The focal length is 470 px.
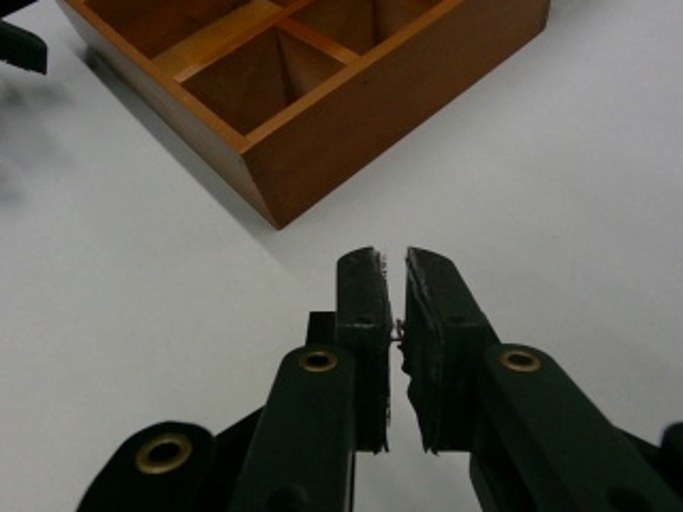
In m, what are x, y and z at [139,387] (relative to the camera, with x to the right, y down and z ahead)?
(-0.080, 0.052, 0.186)

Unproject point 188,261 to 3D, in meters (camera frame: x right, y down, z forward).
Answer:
(-0.071, 0.003, 0.218)

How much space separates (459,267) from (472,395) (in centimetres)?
11.6

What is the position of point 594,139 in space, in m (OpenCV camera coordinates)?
(0.117, -0.054, 0.211)

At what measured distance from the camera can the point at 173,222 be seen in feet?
0.768

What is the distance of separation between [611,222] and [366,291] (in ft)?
0.476

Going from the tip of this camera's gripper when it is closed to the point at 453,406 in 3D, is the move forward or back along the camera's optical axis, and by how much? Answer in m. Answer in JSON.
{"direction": "back", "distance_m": 0.035}

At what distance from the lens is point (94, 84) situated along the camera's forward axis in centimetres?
32.4

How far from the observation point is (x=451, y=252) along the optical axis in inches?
7.60

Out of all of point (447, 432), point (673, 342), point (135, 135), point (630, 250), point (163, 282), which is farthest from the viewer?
point (135, 135)

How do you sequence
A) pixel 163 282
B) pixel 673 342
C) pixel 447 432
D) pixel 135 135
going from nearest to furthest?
pixel 447 432 < pixel 673 342 < pixel 163 282 < pixel 135 135

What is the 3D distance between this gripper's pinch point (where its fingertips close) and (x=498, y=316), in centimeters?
8.0

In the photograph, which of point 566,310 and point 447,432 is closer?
point 447,432

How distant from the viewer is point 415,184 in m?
0.217

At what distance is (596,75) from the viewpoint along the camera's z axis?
23.4 cm

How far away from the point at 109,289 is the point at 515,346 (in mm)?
199

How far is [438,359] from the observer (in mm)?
76

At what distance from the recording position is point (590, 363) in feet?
0.517

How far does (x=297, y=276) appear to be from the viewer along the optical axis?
0.201 metres

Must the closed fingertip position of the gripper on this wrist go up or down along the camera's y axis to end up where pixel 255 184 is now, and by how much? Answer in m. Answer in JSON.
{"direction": "up", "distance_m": 0.036}

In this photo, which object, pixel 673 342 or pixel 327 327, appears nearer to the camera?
pixel 327 327

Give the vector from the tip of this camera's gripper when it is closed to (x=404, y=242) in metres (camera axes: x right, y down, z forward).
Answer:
(0.016, -0.012, 0.089)

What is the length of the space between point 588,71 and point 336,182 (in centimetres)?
14.5

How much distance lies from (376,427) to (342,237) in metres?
0.133

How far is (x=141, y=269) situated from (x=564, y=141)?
0.208 metres

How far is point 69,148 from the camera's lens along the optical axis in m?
0.287
